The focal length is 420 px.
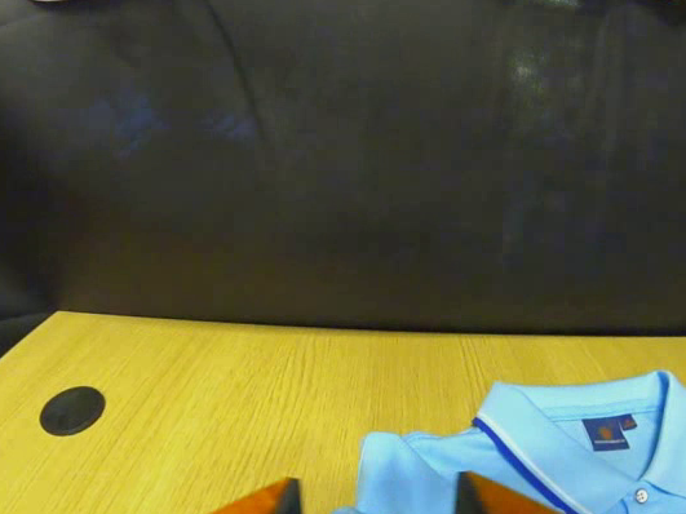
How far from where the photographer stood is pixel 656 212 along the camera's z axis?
0.775 feet

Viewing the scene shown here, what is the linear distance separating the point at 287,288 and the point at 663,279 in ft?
0.976

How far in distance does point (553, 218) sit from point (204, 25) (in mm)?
271

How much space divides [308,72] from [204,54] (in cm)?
7.0

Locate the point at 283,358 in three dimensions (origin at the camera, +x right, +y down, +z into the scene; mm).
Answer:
(-42, 79, 277)

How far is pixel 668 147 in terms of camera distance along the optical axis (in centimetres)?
21.6

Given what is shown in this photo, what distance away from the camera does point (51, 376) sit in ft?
0.820

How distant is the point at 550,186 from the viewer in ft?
0.795

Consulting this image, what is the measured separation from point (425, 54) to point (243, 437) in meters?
0.270

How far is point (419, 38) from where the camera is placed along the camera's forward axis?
213mm

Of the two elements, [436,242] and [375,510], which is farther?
[436,242]

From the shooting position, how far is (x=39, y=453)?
173mm

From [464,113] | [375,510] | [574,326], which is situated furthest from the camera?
[574,326]

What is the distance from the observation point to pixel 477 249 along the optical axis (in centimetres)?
26.8

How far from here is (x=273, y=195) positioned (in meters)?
0.266

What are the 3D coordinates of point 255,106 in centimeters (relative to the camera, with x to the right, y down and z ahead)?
(-5.6, -10.8, 24.0)

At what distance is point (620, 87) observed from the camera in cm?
20.6

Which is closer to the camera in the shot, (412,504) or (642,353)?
(412,504)

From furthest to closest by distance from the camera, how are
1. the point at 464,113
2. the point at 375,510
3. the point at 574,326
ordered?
the point at 574,326 → the point at 464,113 → the point at 375,510

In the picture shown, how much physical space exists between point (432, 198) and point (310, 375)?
0.496 feet

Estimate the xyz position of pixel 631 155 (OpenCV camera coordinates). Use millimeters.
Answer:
(190, -87, 224)

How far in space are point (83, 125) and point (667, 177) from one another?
42.1 centimetres

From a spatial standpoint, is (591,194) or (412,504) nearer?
(412,504)
